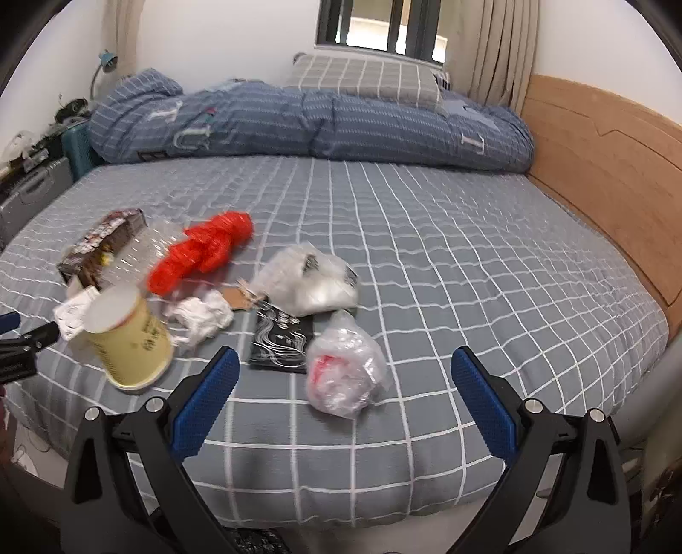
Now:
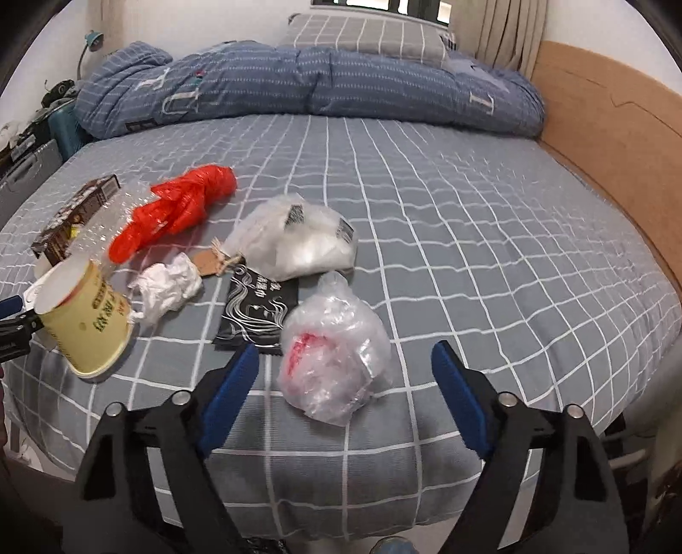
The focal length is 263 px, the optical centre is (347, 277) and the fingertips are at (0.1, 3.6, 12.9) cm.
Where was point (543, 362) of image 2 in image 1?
[515, 380]
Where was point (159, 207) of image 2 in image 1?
[191, 248]
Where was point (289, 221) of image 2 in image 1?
[306, 269]
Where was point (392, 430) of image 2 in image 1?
[389, 430]
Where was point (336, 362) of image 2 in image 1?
[348, 376]
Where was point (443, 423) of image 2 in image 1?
[428, 426]
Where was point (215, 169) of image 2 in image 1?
[237, 216]
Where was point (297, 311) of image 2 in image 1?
[319, 339]
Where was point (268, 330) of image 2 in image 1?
[292, 354]
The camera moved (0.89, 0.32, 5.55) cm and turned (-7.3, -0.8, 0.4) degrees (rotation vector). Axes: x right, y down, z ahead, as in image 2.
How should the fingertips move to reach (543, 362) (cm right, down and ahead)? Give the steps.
In image 1: (515, 380)
Lens distortion: too large to triangulate
Depth by eye ≈ 17.6 cm
Right of the camera ≈ 17.3 cm
Down from the camera ≈ 7.5 cm
Offset = (right, down, depth) − fingertips = (17.3, 7.5, 17.6) − (0.1, 3.6, 12.9) = (17.2, 3.9, 4.7) cm
Is that point where the fingertips would close? no
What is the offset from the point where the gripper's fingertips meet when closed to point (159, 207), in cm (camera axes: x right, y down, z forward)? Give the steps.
In image 1: (191, 248)
Lens distortion: too large to triangulate
Depth by eye ≈ 19.9 cm
Right of the camera ≈ -18.1 cm
Down from the camera ≈ -6.7 cm
Offset = (right, down, depth) − fingertips = (-18.1, -6.7, 19.9) − (0.1, 3.6, 12.9) = (-18.2, -10.3, 7.0) cm
Is that point where the fingertips would close? no
